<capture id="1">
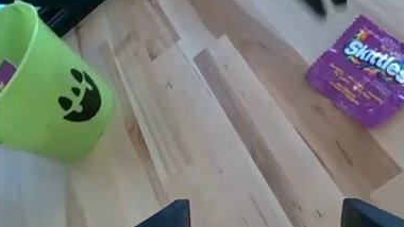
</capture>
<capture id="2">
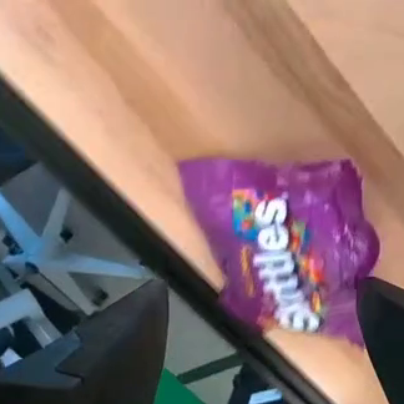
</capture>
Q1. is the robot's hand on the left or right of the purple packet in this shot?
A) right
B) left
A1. B

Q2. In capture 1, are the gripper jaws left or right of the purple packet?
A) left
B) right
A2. A

